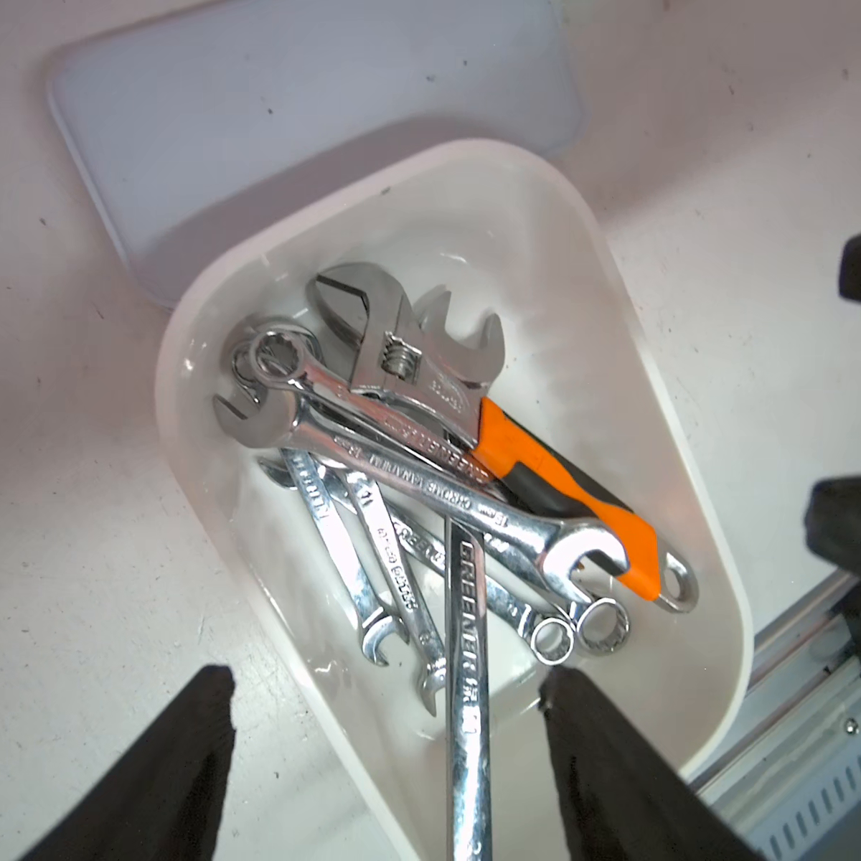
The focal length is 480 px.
gripper-frame offset to the storage box at x=667, y=417, in inches? Leave out the unit. Use signs: + is left and up and forward.
(-4.3, 0.2, 4.2)
How far forward of the tool tip is the shorter combination wrench at x=443, y=490, along the tool axis, in inches? Leave out the unit.
3.8
Relative to the gripper, is the shorter combination wrench at x=443, y=490 on the left? Write 1 for yes and 0 for no.
0
